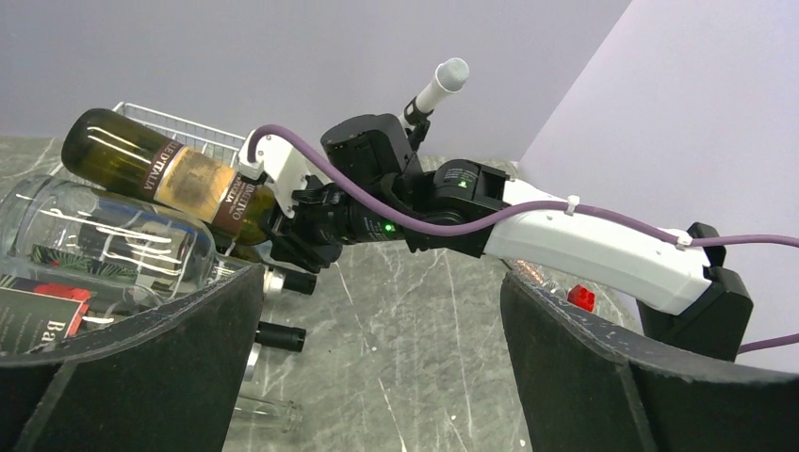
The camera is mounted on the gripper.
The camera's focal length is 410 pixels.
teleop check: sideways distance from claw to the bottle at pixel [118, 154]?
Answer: Roughly 0.27 meters to the left for the bottle at pixel [118, 154].
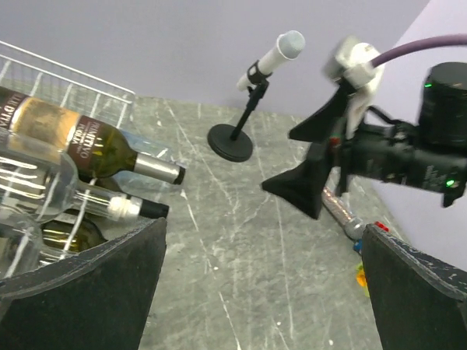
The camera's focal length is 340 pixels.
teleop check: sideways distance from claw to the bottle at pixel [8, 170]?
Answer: Roughly 0.28 meters to the left for the bottle at pixel [8, 170].
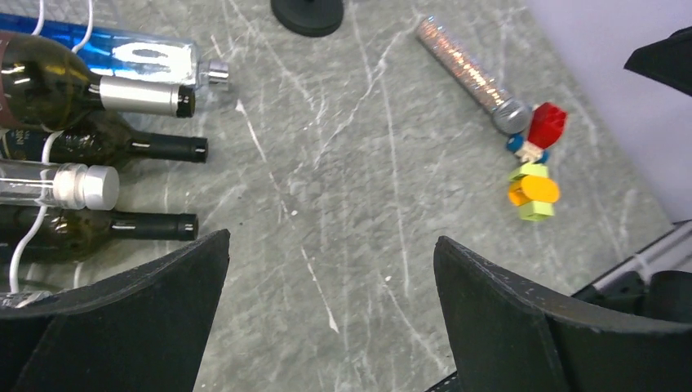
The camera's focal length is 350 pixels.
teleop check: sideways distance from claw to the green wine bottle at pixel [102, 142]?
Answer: Roughly 0.24 meters to the left for the green wine bottle at pixel [102, 142].
